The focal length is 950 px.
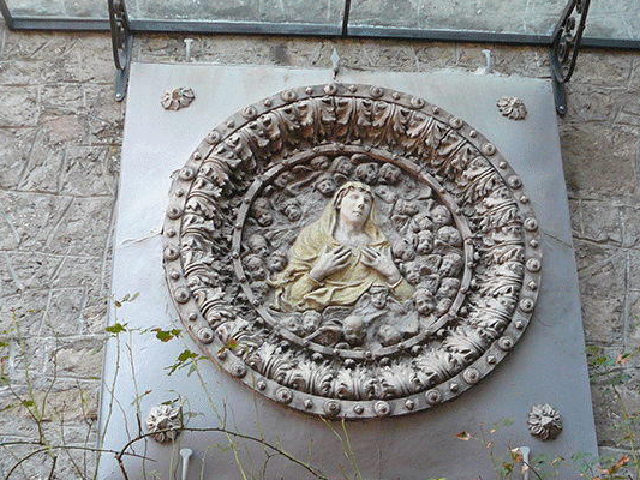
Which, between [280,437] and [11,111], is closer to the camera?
[280,437]

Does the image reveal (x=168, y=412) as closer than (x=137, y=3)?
Yes

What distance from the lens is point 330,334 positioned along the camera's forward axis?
288 centimetres

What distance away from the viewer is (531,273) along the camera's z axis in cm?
299

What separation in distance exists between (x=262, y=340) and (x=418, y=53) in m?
1.29

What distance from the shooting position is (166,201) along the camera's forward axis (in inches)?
120

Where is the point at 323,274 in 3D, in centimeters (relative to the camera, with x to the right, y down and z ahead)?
(1, 11, 297)

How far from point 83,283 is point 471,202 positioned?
1281 mm

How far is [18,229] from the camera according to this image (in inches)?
121

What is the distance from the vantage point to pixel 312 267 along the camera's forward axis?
300 cm

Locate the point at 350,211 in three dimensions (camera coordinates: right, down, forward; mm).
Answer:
(98, -90, 3071)

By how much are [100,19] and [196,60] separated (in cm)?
38

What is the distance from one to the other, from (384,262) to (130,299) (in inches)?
33.0

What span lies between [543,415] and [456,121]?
1.06 meters

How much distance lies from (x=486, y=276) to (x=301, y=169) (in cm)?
71

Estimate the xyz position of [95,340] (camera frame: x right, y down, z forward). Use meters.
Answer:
(-0.68, 0.31, 2.90)

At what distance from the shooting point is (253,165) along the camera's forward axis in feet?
10.3

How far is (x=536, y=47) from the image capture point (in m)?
3.53

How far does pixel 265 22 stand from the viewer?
3.47m

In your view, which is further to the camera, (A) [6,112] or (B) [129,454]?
(A) [6,112]

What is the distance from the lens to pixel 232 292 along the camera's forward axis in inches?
116
